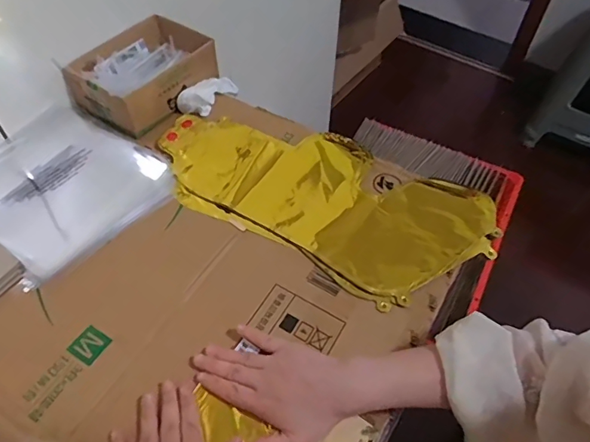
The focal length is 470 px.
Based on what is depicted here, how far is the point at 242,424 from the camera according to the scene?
1.490 feet

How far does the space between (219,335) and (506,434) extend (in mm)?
283

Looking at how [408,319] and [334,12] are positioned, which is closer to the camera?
[408,319]

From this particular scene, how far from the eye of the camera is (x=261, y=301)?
523 millimetres

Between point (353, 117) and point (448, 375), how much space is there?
4.659 ft

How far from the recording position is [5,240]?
1.824ft

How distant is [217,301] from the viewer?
20.49 inches

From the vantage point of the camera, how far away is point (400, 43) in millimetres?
1796

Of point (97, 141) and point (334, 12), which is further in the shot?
point (334, 12)

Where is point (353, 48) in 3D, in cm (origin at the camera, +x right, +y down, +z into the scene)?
(19.4, -56.9, 156.4)

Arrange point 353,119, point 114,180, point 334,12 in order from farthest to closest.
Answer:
point 353,119
point 334,12
point 114,180

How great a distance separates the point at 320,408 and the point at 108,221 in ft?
1.098

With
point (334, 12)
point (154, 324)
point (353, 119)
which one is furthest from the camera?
point (353, 119)

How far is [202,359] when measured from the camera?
1.555ft

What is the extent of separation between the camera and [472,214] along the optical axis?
0.605 meters

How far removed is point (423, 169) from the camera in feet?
3.401

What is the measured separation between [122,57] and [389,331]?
565mm

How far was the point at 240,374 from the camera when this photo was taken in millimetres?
459

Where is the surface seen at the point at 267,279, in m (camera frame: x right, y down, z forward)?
(-0.031, 0.067, 0.541)

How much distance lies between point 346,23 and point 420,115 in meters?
0.563

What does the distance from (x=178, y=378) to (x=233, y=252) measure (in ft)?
0.512

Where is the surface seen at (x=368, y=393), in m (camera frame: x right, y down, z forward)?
(0.065, 0.154, 0.424)

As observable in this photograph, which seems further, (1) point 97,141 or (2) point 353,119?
(2) point 353,119
